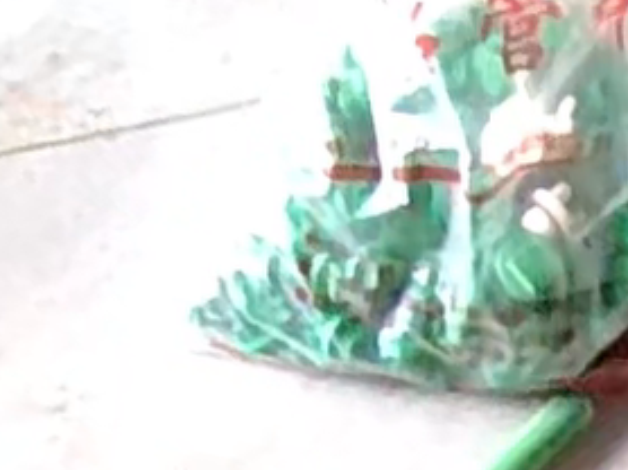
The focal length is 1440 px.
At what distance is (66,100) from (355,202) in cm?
24.8

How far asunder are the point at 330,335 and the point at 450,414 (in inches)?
2.83

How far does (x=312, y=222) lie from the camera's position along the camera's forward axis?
2.284ft

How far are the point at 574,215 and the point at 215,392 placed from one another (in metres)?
0.207

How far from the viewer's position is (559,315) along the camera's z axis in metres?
0.666

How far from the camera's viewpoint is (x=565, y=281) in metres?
0.659

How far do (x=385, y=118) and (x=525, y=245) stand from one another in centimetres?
8.8

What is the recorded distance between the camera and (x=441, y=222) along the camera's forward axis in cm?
67.3

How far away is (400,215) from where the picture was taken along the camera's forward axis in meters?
0.676

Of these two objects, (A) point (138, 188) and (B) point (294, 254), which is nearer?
(B) point (294, 254)

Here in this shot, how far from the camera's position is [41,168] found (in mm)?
808

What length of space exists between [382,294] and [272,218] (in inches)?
2.75

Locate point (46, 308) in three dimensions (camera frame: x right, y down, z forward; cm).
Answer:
(-14.3, 3.9, 78.5)

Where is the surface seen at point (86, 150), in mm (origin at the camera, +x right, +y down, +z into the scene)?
(-124, -47, 799)

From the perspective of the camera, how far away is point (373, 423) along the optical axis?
2.385 ft

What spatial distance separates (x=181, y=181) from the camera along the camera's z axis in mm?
784

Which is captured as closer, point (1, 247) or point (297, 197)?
point (297, 197)

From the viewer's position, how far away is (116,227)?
78.8 cm

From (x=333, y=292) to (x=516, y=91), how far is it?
5.65 inches

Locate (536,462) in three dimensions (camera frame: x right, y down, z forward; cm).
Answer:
(11.0, 11.2, 71.1)
